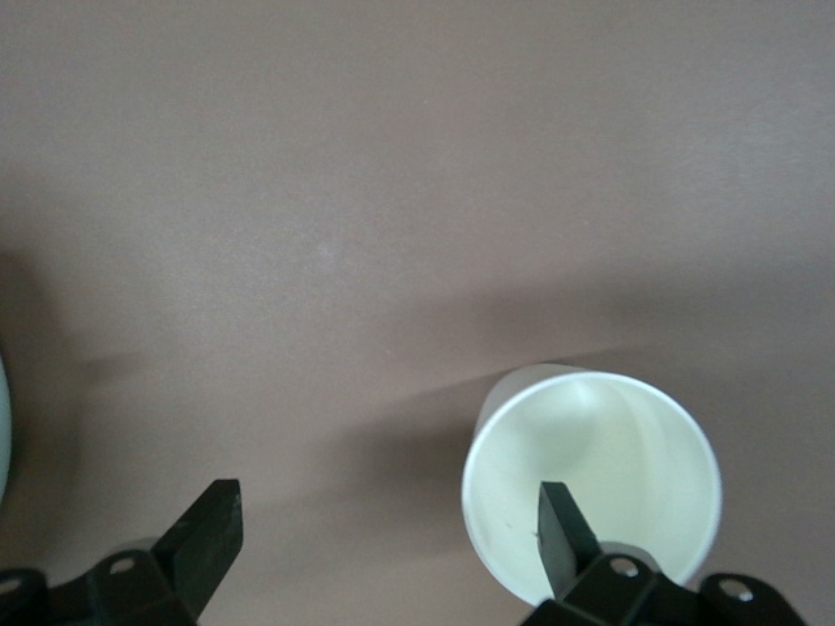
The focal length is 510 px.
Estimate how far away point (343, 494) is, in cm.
24.1
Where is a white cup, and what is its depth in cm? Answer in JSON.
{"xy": [602, 433], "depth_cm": 22.7}
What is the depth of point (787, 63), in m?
0.219
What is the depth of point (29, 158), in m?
0.240
